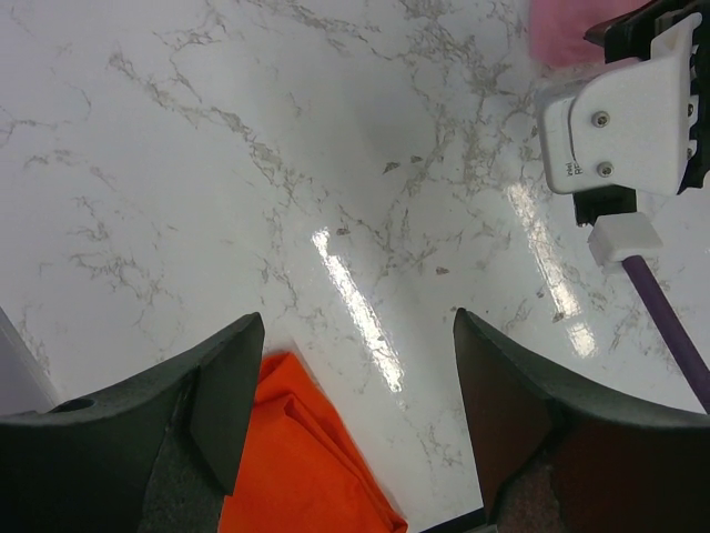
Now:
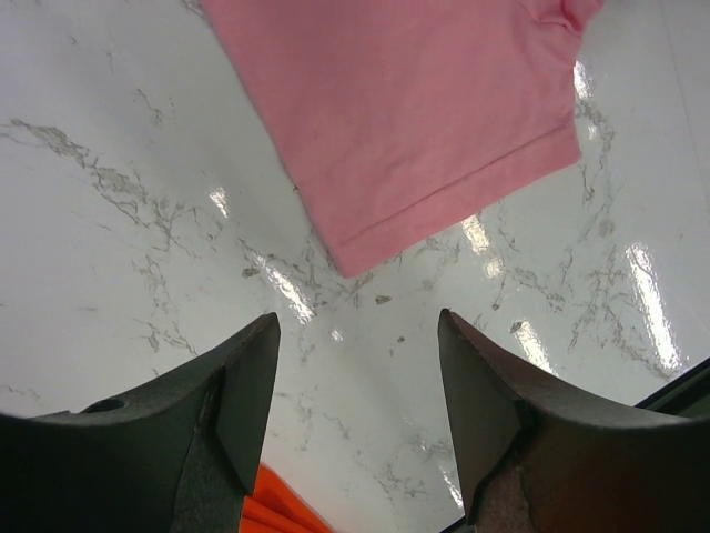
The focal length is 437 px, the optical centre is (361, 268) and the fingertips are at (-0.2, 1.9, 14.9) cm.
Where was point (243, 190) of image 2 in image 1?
[347, 169]
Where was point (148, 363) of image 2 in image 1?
[257, 291]
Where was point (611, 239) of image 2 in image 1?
[655, 250]
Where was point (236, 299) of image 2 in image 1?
[329, 250]
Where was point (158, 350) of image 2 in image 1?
[266, 282]
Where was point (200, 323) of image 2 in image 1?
[299, 265]
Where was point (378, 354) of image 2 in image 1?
[433, 319]
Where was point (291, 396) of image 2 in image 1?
[357, 341]
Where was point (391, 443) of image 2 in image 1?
[435, 405]
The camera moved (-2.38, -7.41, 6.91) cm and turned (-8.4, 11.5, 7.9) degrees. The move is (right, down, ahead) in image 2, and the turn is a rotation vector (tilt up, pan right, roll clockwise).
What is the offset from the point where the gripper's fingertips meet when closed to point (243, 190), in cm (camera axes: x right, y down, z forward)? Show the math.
In image 1: (347, 169)
Lens distortion: small
Without the rotation = (347, 169) rotated by (8.4, -11.5, -7.9) degrees = (235, 104)
Disparity in y = 104 − 190 = -86 px
Pixels from centre = 104 − 268 = -164 px
Depth = (focal length × move down − pixels from centre × move ahead) / disparity = (437 × (-7.41) − (-164) × 6.91) / (-86) = (-3238.17 − (-1133.24)) / (-86) = -2104.93 / (-86) = 24.5 cm
Right of the camera = (x − centre x) × depth / focal length = (243 − 361) × 24.5 / 437 = -6.6 cm
Down from the camera = (y − centre y) × depth / focal length = (190 − 268) × 24.5 / 437 = -4.4 cm
From the fingertips = (right, down, depth) − fingertips = (-6.6, -4.4, 24.5) − (-0.2, 1.9, 14.9) = (-6.4, -6.3, 9.6) cm
Would the fingertips close on that exact spot? no
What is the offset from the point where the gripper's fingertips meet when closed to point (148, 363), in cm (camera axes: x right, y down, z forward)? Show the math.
In image 1: (257, 291)
Lens distortion: small
Without the rotation = (257, 291) rotated by (8.4, -11.5, -7.9) degrees = (158, 248)
Disparity in y = 248 − 363 = -115 px
Pixels from centre = 248 − 268 = -20 px
Depth = (focal length × move down − pixels from centre × move ahead) / disparity = (437 × (-7.41) − (-20) × 6.91) / (-115) = (-3238.17 − (-138.2)) / (-115) = -3099.97 / (-115) = 27.0 cm
Right of the camera = (x − centre x) × depth / focal length = (148 − 361) × 27.0 / 437 = -13.2 cm
Down from the camera = (y − centre y) × depth / focal length = (363 − 268) × 27.0 / 437 = 5.9 cm
From the fingertips = (right, down, depth) − fingertips = (-13.2, 5.9, 27.0) − (-0.2, 1.9, 14.9) = (-13.0, 4.0, 12.1) cm
Would the fingertips close on that exact spot? no
